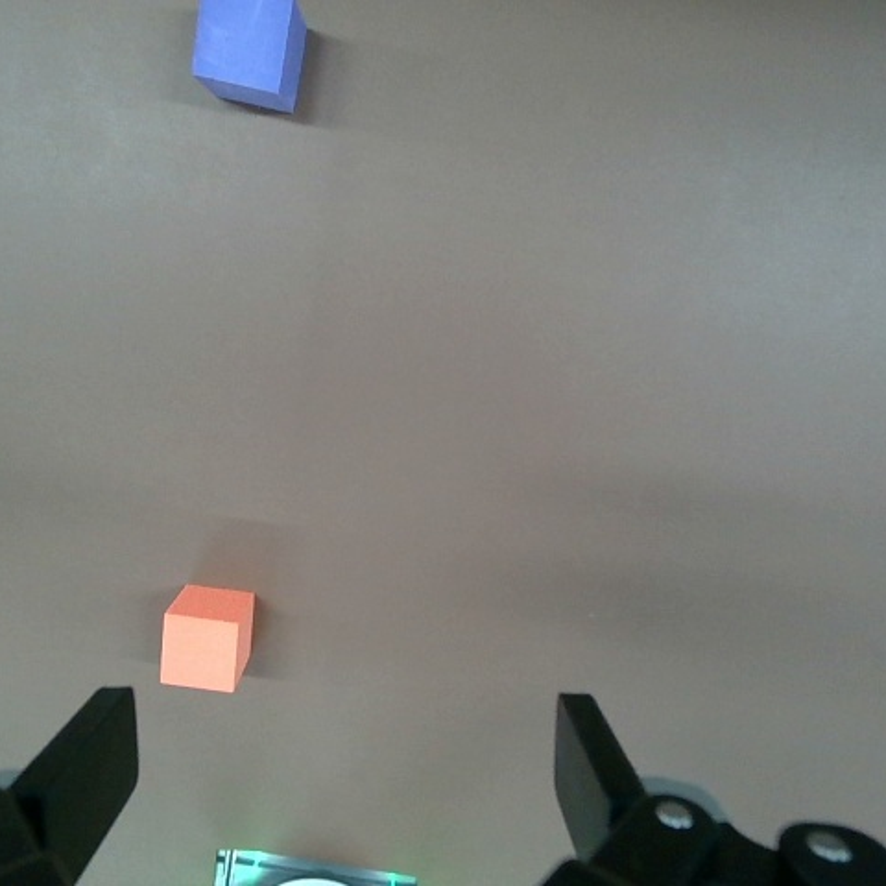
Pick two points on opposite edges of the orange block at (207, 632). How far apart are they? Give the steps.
Actual size: about 8.3 cm
Edge pixels: (202, 689), (212, 588)
Size in pixels = sqrt((212 - 202)^2 + (689 - 588)^2) = 101 px
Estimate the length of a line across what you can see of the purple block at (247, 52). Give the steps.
Actual size: about 7.6 cm
Edge pixels: (194, 47), (304, 59)
Size in pixels = sqrt((304 - 194)^2 + (59 - 47)^2) = 111 px
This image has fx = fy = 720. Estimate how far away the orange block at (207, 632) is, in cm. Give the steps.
Distance = focal length * actual size / size in pixels = 720 * 8.3 / 101 = 59.2 cm
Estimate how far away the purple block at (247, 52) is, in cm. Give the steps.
Distance = focal length * actual size / size in pixels = 720 * 7.6 / 111 = 49.3 cm
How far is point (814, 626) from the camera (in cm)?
61.9
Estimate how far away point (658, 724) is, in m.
0.643
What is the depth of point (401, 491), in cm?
59.7
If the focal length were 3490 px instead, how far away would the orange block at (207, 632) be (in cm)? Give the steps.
Distance = focal length * actual size / size in pixels = 3490 * 8.3 / 101 = 286.8 cm
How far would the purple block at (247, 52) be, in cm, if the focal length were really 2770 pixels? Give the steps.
Distance = focal length * actual size / size in pixels = 2770 * 7.6 / 111 = 189.7 cm
